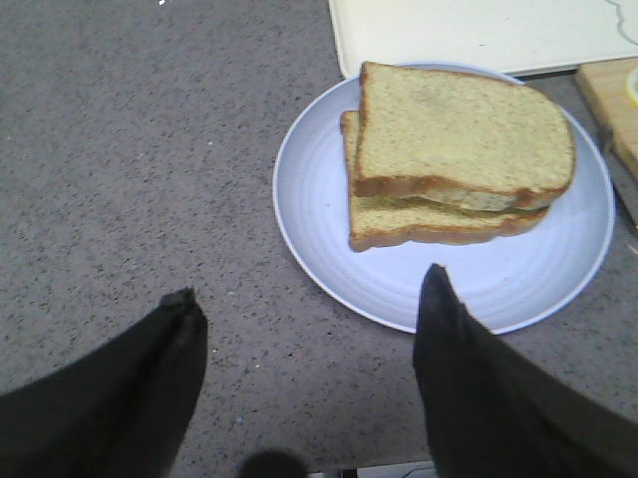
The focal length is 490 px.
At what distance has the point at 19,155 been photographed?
1.374ft

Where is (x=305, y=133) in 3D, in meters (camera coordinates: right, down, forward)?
(-0.011, -0.063, 0.372)

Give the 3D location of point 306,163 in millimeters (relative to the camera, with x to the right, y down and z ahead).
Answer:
(-10, -40, 368)

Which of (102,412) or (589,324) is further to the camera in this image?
(589,324)

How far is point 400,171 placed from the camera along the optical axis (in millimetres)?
297

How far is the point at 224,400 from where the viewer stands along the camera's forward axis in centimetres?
29.9

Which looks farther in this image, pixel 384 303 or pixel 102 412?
pixel 384 303

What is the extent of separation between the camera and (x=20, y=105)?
452 mm

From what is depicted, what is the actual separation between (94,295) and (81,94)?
0.208 metres

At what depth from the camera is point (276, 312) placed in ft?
1.069

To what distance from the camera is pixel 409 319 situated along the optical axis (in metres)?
0.299

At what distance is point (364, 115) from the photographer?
32.5 centimetres

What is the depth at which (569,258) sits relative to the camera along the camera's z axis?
31.3 cm

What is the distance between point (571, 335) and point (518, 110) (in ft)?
0.493

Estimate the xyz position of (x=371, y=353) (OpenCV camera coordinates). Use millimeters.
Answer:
(32, 85, 307)

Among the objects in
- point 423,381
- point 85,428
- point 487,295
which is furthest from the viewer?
point 487,295

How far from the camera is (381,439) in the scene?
281mm

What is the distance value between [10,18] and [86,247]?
0.325 metres

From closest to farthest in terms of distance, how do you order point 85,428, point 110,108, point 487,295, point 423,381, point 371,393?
1. point 85,428
2. point 423,381
3. point 371,393
4. point 487,295
5. point 110,108

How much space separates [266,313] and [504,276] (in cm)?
15.9

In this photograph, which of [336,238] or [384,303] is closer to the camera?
[384,303]

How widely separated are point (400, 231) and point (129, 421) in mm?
264

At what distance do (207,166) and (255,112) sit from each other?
6.7 centimetres
